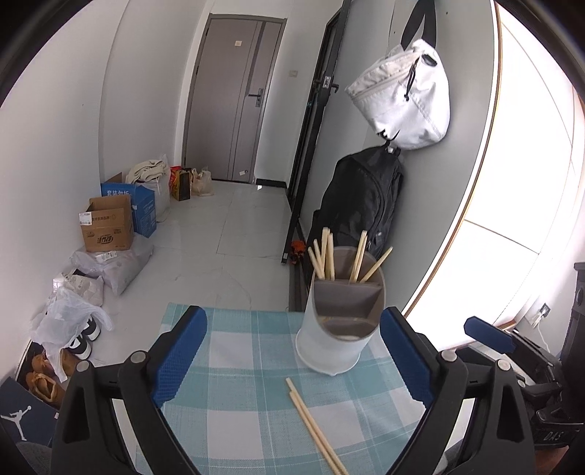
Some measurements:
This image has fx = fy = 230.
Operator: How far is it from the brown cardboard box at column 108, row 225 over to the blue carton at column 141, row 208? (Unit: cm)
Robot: 29.2 cm or so.
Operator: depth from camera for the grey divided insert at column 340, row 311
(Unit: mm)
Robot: It's 334 mm away.
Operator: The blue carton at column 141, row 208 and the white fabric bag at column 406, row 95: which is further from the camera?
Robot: I think the blue carton.
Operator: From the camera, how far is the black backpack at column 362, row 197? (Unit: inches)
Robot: The depth is 19.6 in.
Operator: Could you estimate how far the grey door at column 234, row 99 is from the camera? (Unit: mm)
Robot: Close to 1933 mm.
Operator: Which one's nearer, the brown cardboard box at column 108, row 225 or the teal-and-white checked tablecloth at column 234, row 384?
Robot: Pretty sure it's the teal-and-white checked tablecloth.
